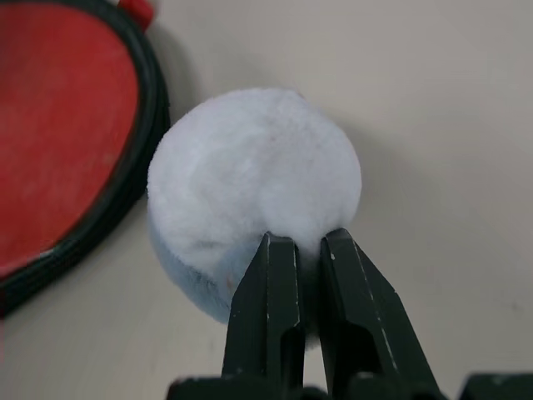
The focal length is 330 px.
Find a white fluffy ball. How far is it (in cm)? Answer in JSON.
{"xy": [250, 167], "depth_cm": 9.0}
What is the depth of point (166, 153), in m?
0.10
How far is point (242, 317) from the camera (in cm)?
6.3
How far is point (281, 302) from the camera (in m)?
0.06
